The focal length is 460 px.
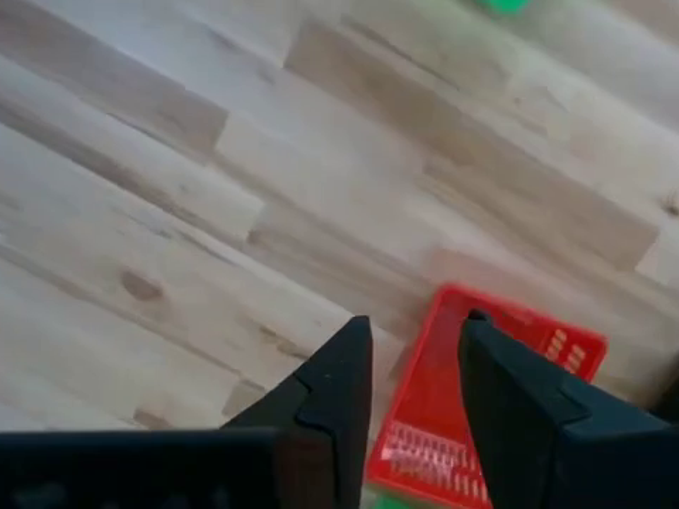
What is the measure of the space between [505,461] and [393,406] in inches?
11.26

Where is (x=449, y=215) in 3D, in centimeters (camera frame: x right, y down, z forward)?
(8.0, -2.8, 32.7)

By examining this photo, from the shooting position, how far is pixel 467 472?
35.1 centimetres

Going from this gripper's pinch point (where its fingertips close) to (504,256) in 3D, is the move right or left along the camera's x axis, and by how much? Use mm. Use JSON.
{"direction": "right", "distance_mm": 102}

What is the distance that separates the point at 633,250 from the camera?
31.7 cm

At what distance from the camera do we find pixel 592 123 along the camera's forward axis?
0.30m

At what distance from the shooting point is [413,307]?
34.5 centimetres

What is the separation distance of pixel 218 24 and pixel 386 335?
25.1 centimetres

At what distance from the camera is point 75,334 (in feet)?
1.25

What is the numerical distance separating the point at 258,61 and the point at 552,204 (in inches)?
9.02

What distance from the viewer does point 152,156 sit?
34.3 centimetres

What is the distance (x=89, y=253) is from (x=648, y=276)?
0.42 metres

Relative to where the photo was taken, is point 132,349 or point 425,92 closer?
point 425,92

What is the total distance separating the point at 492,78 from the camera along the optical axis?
0.995 ft

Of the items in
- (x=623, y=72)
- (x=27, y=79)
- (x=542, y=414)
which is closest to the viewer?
(x=542, y=414)

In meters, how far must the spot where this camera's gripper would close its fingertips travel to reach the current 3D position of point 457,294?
0.24

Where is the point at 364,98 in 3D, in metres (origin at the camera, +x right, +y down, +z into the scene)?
(0.018, -0.108, 0.316)

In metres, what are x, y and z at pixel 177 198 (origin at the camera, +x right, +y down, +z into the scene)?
(-0.118, -0.041, 0.347)

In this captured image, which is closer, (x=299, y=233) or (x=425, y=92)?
(x=425, y=92)

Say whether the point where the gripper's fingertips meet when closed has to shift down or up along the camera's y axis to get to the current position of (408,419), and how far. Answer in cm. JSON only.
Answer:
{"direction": "down", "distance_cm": 11.4}

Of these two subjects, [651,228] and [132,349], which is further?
[132,349]

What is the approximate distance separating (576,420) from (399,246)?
28.0cm

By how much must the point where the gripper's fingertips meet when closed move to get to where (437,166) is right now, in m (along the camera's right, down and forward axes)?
(0.051, -0.081, 0.212)

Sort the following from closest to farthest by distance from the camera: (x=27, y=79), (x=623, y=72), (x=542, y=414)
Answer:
(x=542, y=414), (x=623, y=72), (x=27, y=79)

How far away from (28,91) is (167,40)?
110 millimetres

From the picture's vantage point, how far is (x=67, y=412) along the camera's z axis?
1.309 feet

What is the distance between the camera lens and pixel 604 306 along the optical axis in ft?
1.08
